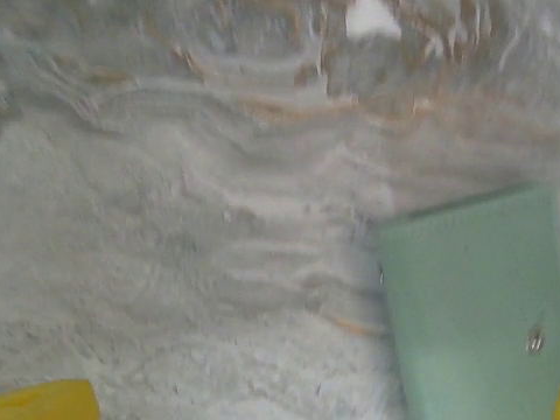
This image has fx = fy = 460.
how far the pale-green card holder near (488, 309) from gripper fingers
86 mm

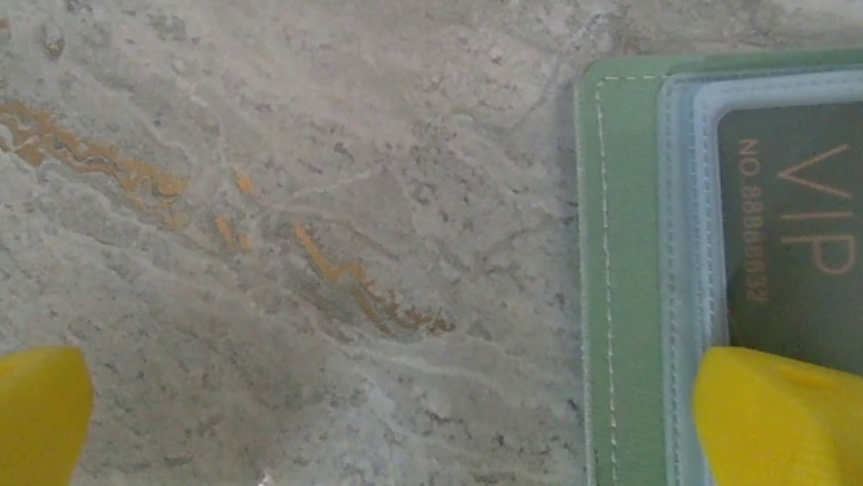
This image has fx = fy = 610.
how far the black VIP credit card from gripper fingers
70 mm

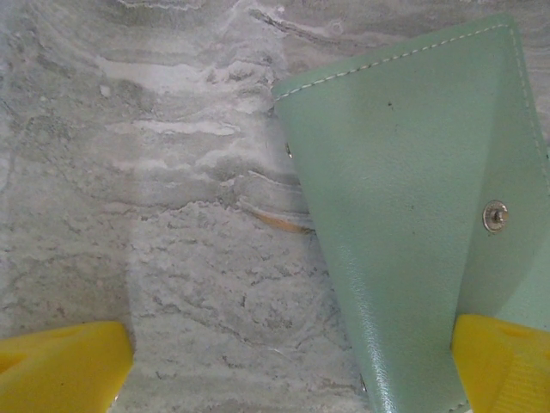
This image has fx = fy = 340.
how far the green wallet from gripper fingers
64 mm

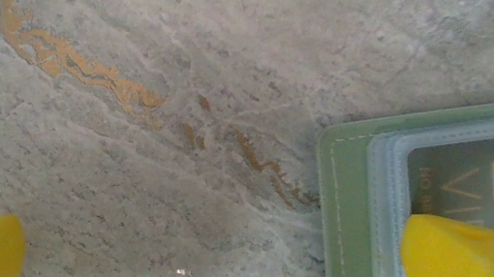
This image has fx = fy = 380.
how far the soft green stitched holder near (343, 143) from gripper fingers
42 mm

